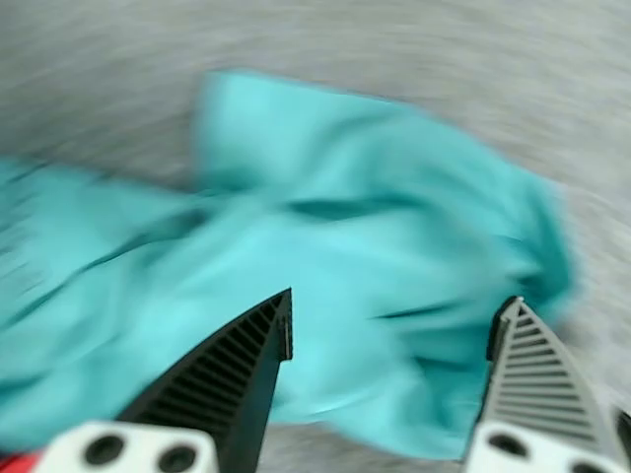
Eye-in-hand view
Camera distance of pixel [301, 417] (cm)? Number only.
21.6
Estimate the distance between the camera and the teal shirt at [375, 255]. Answer in cm. Number only.
21.6
Taking depth into account, what's the distance between the teal shirt at [375, 255] and pixel [86, 204] (cm)? Number only.
13.9
Checking: how far is pixel [86, 204] from my camera right now (cm)? Number only.
21.1
How far is it from pixel [301, 417] over to pixel [50, 84] (cm)? Number only.
20.3
Depth estimate for pixel [50, 84], please. Answer in cm. Number only.
21.7
Less than 9 centimetres between the lens and pixel [322, 260]?
No.
